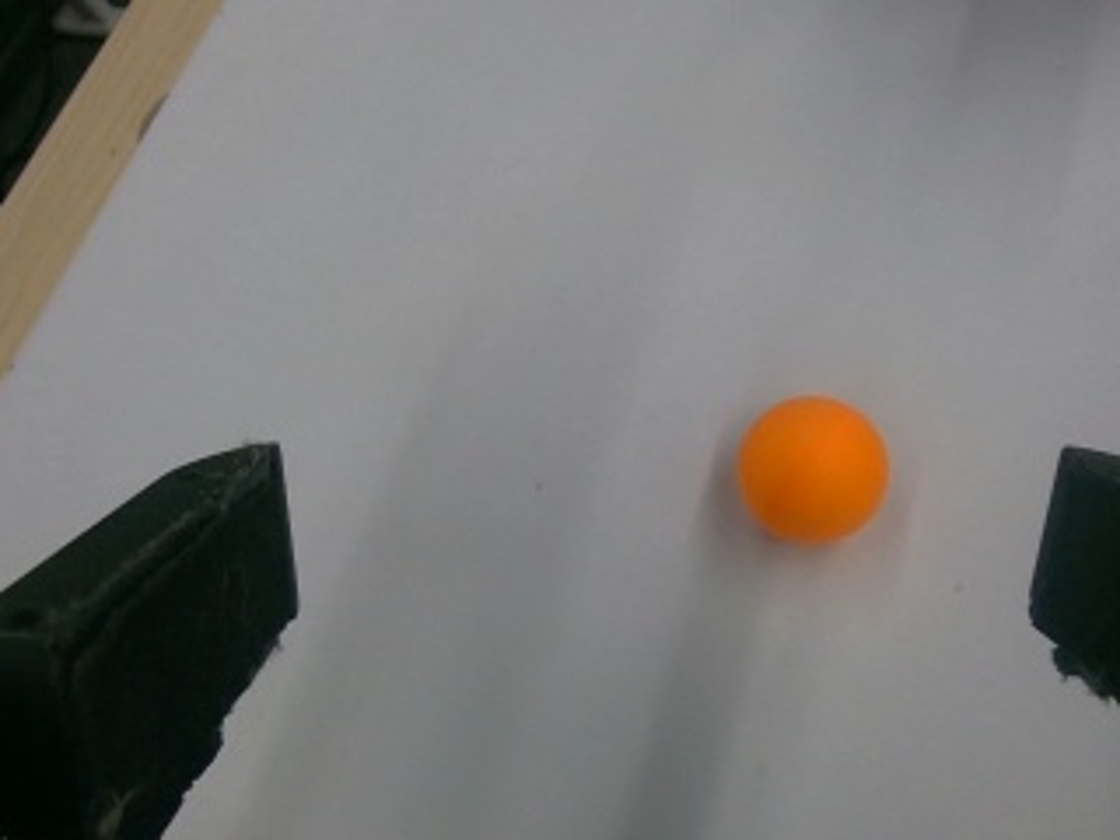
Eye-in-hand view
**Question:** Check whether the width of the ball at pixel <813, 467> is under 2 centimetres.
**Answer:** no

